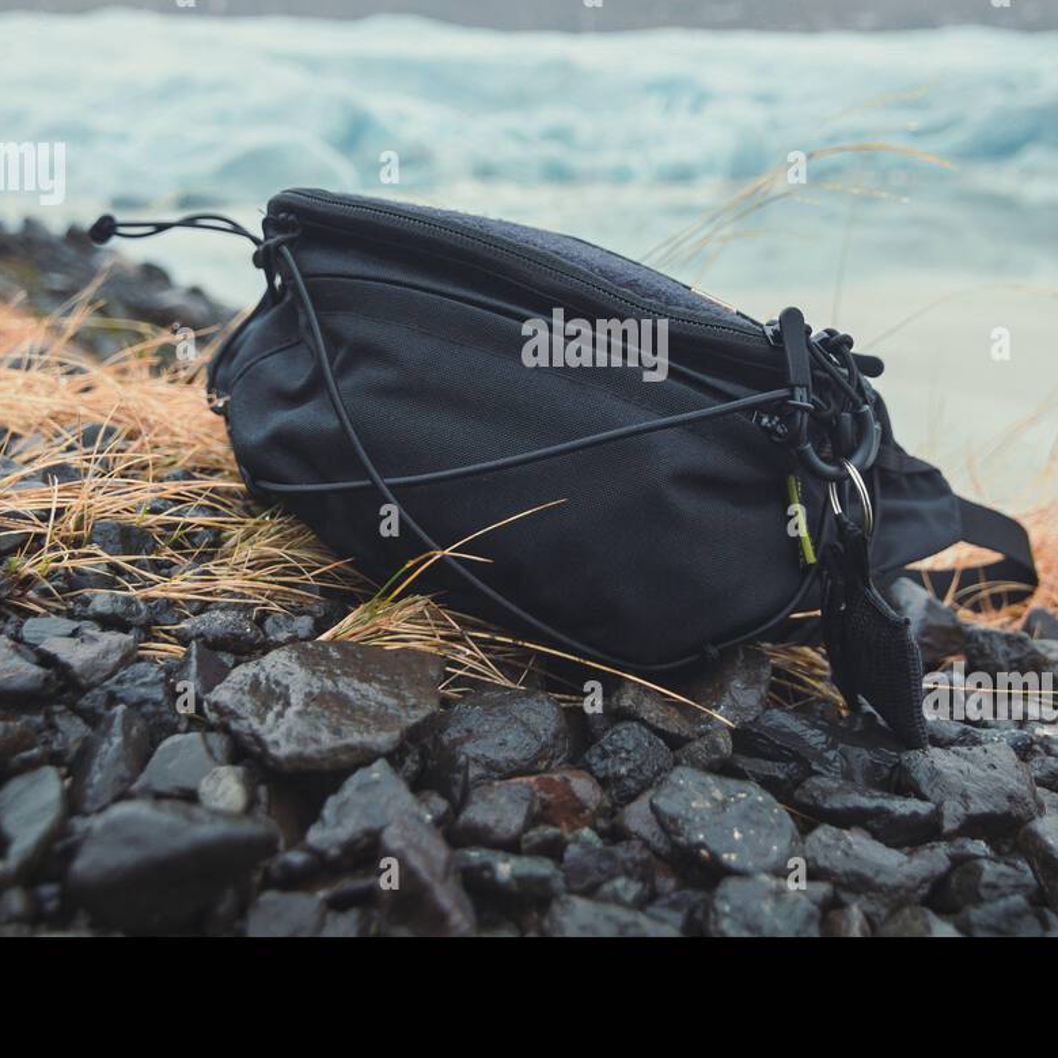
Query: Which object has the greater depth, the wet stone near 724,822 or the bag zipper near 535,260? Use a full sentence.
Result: Comparing how far the wet stone near 724,822 and the bag zipper near 535,260 are from the camera, the farther is the bag zipper.
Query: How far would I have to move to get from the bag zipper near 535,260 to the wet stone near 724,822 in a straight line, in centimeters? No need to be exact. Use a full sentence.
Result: The real-world distance between the bag zipper near 535,260 and the wet stone near 724,822 is approximately 21 cm.
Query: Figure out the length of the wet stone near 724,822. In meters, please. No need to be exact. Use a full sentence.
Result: Measured end to end, the wet stone near 724,822 is approximately 0.05 m.
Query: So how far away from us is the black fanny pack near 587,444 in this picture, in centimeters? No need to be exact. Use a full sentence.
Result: Measured from the camera, the black fanny pack near 587,444 is 42 cm away.
